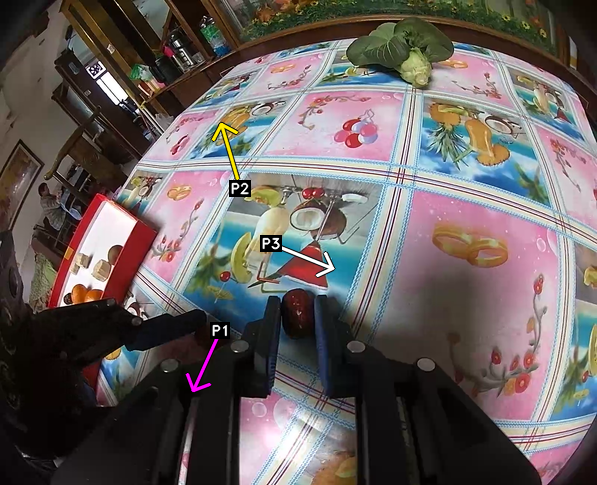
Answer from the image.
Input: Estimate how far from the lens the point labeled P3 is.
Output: Approx. 13.7 centimeters
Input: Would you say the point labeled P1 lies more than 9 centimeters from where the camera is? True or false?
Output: False
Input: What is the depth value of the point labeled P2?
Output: Approx. 29.6 centimeters
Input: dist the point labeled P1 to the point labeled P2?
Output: Approx. 33.7 centimeters
